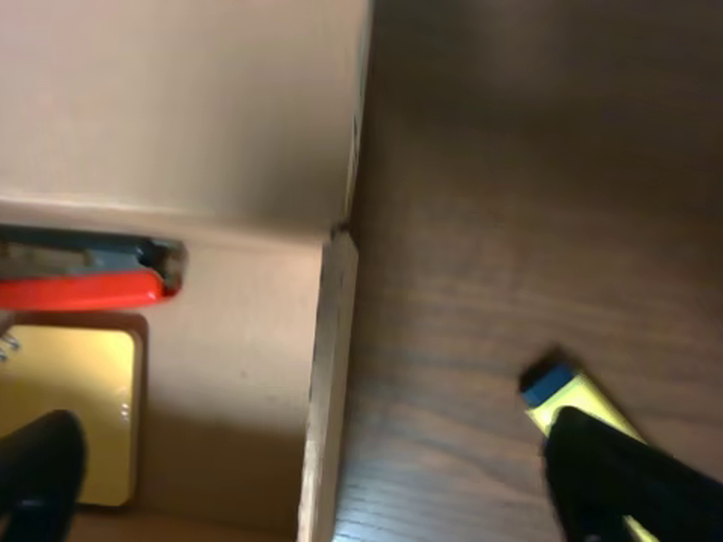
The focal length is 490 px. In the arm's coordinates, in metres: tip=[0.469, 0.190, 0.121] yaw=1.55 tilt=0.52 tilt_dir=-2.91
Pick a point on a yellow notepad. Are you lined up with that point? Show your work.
Yellow notepad: pixel (48, 369)
Spot straight below the gripper: (348, 366)
Offset right in the image ≈ -0.139 m
Offset up in the image ≈ -0.003 m
Image right, in the arm's axes = (cos(yaw), sin(yaw)) = (cos(1.55), sin(1.55)) = (0.021, 1.000)
Image up, in the arm's axes = (-sin(yaw), cos(yaw)) = (-1.000, 0.021)
Move = offset right × image right + offset up × image up = -0.139 × (0.021, 1.000) + (-0.003) × (-1.000, 0.021) = (0.000, -0.139) m
New position = tip + move = (0.469, 0.190) + (0.000, -0.139) = (0.469, 0.051) m
Distance to move = √(0.000² + (-0.139)²) = 0.139 m
Lined up (within 0.02 m)? 0.139 ≥ 0.02, so no
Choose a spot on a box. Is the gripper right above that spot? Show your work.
Box: pixel (149, 118)
Spot straight below the gripper: (348, 366)
Offset right in the image ≈ -0.053 m
Offset up in the image ≈ 0.083 m
Image right, in the arm's axes = (cos(yaw), sin(yaw)) = (cos(1.55), sin(1.55)) = (0.021, 1.000)
Image up, in the arm's axes = (-sin(yaw), cos(yaw)) = (-1.000, 0.021)
Move = offset right × image right + offset up × image up = -0.053 × (0.021, 1.000) + 0.083 × (-1.000, 0.021) = (-0.084, -0.051) m
New position = tip + move = (0.469, 0.190) + (-0.084, -0.051) = (0.385, 0.139) m
Distance to move = √((-0.084)² + (-0.051)²) = 0.098 m
Lined up (within 0.02 m)? 0.098 ≥ 0.02, so no
